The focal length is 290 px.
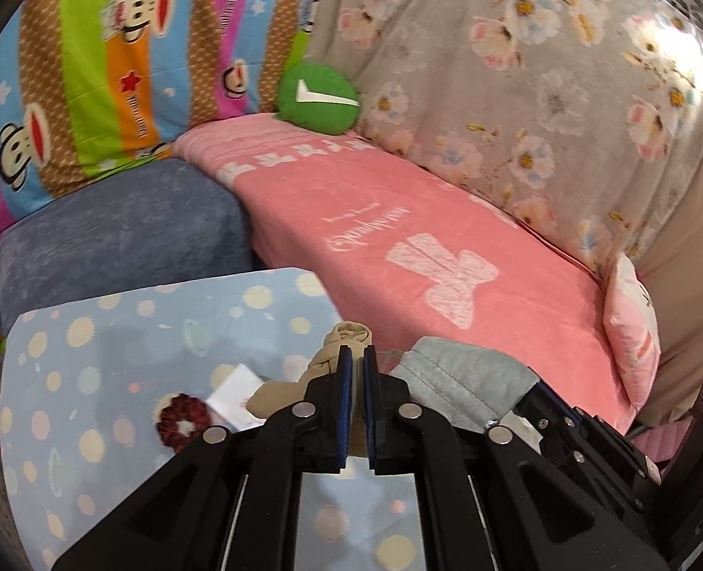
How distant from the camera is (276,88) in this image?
94.7 cm

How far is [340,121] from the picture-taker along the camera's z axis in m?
1.060

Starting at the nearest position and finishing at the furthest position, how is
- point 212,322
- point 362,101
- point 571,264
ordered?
point 212,322 < point 571,264 < point 362,101

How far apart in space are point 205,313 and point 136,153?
685mm

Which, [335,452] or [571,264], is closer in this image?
[335,452]

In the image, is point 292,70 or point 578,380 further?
point 292,70

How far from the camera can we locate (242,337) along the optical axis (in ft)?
1.374

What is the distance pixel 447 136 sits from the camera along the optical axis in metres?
0.913

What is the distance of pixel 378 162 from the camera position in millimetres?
959

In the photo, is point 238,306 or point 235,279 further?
point 235,279

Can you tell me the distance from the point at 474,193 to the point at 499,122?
0.297m

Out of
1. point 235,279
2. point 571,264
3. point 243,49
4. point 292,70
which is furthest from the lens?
point 292,70

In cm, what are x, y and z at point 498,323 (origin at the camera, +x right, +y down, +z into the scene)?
(29.7, 7.8, 53.3)

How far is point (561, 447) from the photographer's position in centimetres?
8.8

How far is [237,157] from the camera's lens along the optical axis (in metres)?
0.730

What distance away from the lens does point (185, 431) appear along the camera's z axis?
28.3cm

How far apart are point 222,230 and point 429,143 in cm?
79.6

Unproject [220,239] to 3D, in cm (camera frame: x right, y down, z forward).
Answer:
(-34.4, -11.8, 69.8)

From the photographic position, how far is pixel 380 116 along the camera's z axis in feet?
3.330

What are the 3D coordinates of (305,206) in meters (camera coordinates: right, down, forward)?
(-0.103, -0.177, 0.635)

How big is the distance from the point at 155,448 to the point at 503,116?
1.165 meters

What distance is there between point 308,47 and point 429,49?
1.663 ft

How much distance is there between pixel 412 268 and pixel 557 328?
1.309 ft
